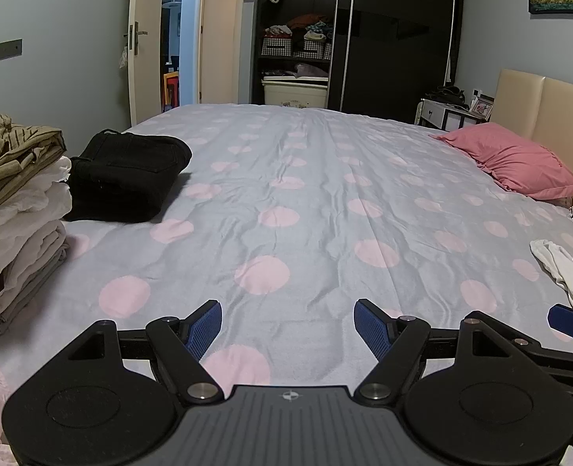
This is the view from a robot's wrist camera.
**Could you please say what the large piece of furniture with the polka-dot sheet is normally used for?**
Sleeping and resting.

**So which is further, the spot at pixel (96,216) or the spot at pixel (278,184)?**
the spot at pixel (278,184)

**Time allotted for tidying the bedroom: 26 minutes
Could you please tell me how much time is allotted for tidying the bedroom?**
26 minutes

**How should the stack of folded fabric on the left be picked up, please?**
Support it from underneath, keeping it level.

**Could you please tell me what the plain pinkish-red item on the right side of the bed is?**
It is a pillow.

